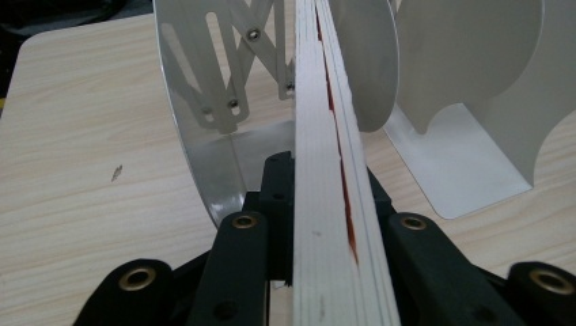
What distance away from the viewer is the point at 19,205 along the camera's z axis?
0.783 feet

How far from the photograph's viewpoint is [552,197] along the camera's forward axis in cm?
23.4

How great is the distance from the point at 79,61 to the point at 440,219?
39.2 centimetres

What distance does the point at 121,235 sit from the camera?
225 mm

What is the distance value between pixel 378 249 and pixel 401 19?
0.218 metres

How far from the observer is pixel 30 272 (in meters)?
0.213

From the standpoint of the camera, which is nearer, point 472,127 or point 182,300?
point 182,300

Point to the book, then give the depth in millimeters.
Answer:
(332, 204), 73 millimeters

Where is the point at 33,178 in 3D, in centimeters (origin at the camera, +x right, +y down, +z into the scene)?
(-21.9, 1.3, 25.1)

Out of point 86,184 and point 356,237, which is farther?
point 86,184

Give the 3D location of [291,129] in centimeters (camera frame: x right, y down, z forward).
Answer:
(0.3, -3.1, 27.0)

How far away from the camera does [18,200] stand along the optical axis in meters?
0.241

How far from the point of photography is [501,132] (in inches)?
9.79

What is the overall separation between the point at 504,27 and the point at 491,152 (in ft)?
0.459

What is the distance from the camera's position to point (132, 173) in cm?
25.2

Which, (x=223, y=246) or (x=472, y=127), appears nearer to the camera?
(x=223, y=246)

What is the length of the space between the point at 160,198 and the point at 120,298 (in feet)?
0.644

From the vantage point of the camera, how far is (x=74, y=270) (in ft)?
0.699
